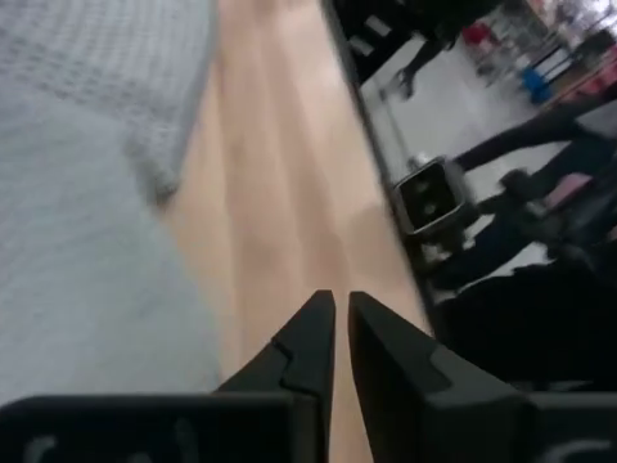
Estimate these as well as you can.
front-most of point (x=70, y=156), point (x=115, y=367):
Point (x=115, y=367)
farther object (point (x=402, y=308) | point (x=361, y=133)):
Point (x=361, y=133)
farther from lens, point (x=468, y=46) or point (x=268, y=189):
Point (x=468, y=46)
